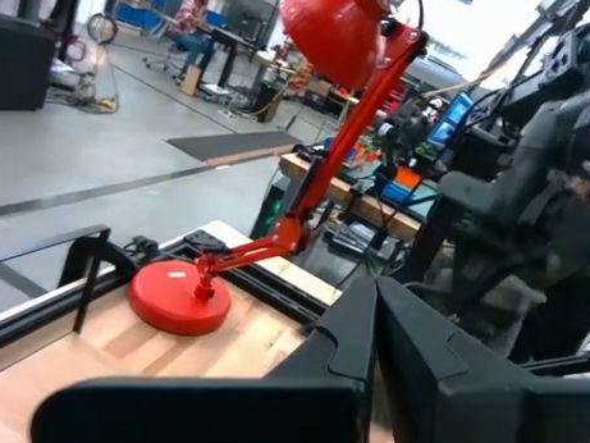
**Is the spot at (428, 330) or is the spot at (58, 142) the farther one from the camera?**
The spot at (58, 142).

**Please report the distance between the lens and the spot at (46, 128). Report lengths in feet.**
10.9 feet.

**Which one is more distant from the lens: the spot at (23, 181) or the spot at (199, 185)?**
The spot at (199, 185).

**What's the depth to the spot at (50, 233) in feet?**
7.3 feet.

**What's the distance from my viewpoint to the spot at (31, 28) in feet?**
10.5 feet.

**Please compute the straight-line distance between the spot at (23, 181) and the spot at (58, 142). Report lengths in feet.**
2.4 feet.

